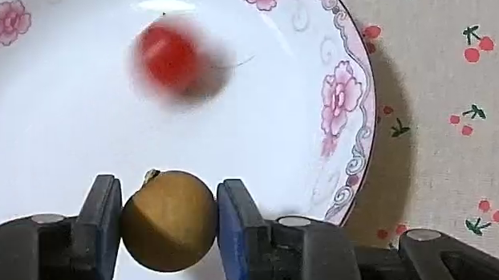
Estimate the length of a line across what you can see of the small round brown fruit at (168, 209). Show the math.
Actual span ≈ 2.3 cm
Endpoints: (168, 171), (168, 272)
Apparent span = 272 − 171 = 101 px
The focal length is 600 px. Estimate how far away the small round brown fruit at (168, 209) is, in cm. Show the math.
Distance = focal length × actual span / apparent span = 600 × 2.3 / 101 = 13.7 cm
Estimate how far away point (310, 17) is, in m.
0.220
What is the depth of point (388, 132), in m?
0.211
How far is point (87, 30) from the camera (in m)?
0.269
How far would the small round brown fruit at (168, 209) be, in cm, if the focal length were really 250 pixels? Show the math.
Distance = focal length × actual span / apparent span = 250 × 2.3 / 101 = 5.7 cm
